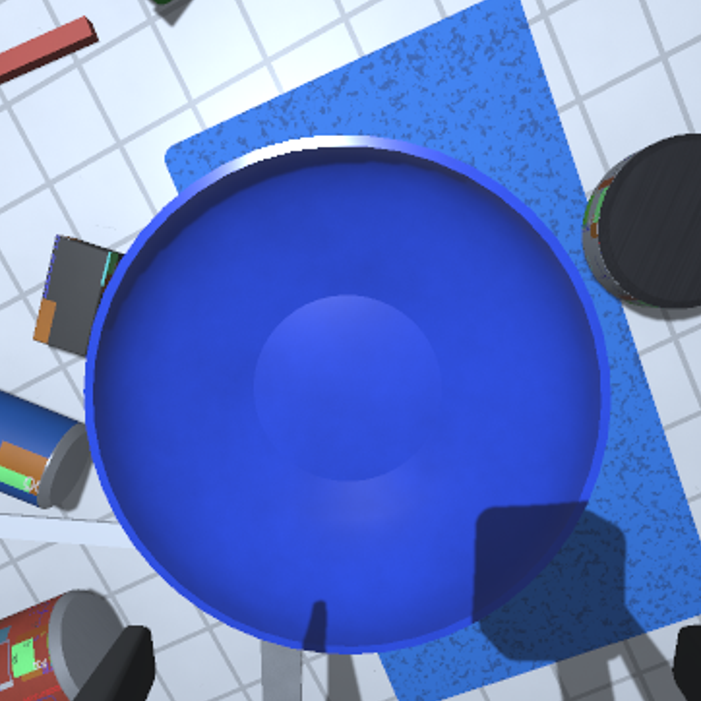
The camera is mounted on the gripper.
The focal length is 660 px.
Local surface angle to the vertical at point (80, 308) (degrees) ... 90
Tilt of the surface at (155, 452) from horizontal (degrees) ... 51
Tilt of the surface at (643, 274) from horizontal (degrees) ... 0
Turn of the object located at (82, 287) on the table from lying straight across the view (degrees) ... 72
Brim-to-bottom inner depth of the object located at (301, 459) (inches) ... 3
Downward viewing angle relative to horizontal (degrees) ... 84
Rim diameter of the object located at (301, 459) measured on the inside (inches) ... 9
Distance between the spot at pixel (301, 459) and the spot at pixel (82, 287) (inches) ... 6
